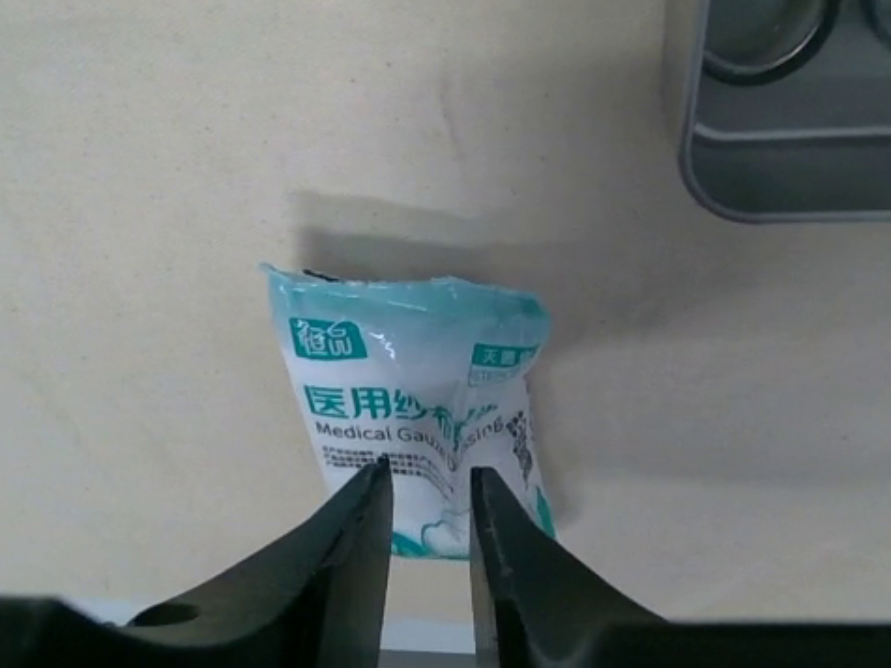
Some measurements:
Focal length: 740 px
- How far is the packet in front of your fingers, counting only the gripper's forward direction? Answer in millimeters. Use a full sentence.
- Only counting the approach direction, the packet is forward of the fingertip plane by 12 millimetres.
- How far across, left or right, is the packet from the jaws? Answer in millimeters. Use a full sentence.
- The off-center distance of the packet from the gripper centerline is 4 millimetres left.
